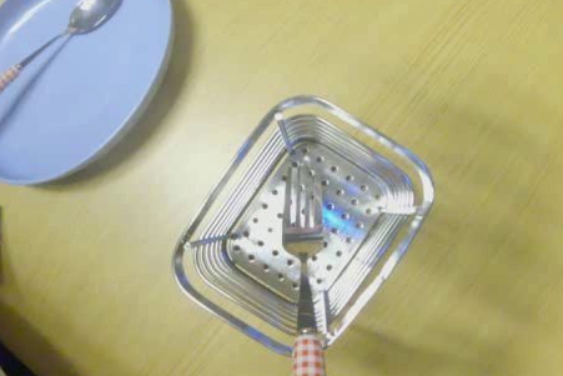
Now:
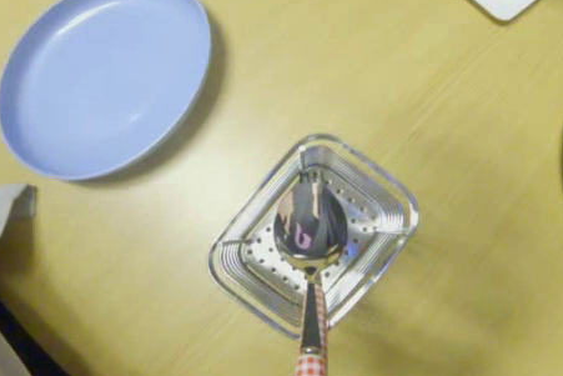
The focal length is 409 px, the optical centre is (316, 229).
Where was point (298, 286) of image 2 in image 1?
[294, 282]
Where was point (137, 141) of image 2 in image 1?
[102, 133]
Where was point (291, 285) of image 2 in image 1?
[287, 283]
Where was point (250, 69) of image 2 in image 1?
[222, 41]
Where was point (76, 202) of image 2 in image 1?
[44, 209]
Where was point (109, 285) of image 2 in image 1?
[88, 295]
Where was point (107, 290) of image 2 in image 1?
[87, 300]
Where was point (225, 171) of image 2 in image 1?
[201, 156]
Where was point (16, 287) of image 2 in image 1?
out of view
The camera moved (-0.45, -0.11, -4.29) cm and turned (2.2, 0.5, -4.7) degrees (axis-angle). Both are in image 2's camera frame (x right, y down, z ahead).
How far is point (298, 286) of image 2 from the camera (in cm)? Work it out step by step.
Match in image 1: (294, 282)
Lens distortion: too large to triangulate
Depth ≈ 29.7 cm
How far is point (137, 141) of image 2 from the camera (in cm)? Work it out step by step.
Match in image 1: (102, 133)
Lens distortion: too large to triangulate
Depth ≈ 30.1 cm
